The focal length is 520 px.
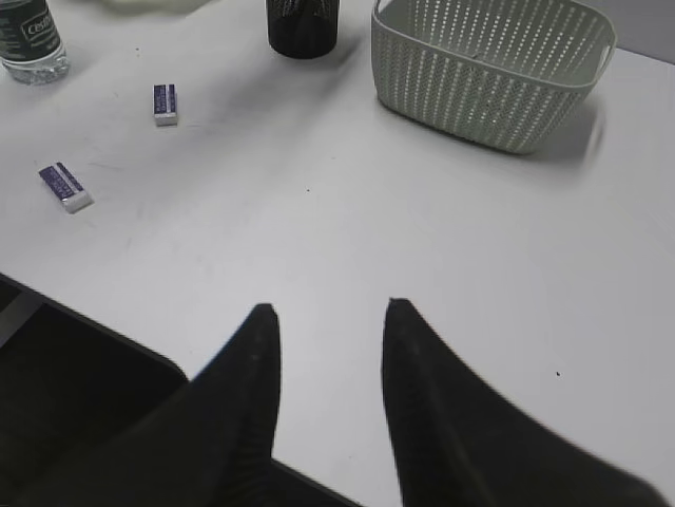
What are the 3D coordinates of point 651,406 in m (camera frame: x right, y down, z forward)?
(0.204, 0.112, 0.342)

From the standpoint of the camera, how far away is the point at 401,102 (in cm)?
49.1

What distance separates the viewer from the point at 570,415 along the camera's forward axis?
0.335 metres

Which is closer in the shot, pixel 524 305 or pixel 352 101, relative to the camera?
pixel 524 305

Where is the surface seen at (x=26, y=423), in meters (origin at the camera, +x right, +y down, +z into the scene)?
(-0.568, 0.342, 0.946)

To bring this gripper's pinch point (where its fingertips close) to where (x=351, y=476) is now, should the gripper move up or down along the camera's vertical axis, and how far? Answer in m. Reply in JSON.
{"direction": "down", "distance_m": 0.117}

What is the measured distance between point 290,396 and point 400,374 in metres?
0.249

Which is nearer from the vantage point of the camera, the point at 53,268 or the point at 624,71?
the point at 53,268

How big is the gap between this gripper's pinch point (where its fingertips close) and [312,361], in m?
0.235

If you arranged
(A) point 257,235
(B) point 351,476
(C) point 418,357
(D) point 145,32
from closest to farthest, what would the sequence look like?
(C) point 418,357 < (B) point 351,476 < (A) point 257,235 < (D) point 145,32

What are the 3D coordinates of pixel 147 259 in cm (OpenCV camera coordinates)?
(-14.5, 1.9, 39.1)

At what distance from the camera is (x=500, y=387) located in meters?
0.344

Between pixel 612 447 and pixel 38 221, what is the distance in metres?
0.436

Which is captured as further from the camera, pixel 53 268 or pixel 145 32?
pixel 145 32

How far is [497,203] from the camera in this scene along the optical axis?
444mm

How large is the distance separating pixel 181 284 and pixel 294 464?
15.1 centimetres

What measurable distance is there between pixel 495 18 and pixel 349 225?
28.3cm

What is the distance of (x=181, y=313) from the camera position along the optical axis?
36.5 centimetres

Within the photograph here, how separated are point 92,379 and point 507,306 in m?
0.883

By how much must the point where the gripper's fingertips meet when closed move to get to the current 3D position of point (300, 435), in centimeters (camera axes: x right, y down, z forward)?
(-2.3, 9.8, 19.8)

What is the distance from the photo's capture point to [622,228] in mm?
434

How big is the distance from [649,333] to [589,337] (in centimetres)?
4.5

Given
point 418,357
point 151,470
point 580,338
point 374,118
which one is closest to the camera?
point 151,470

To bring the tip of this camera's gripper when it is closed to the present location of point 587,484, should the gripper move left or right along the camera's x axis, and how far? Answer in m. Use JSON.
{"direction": "right", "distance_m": 0.029}

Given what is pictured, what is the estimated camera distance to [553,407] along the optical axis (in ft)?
1.107

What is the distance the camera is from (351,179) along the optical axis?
45.3 cm

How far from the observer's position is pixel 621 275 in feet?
1.328
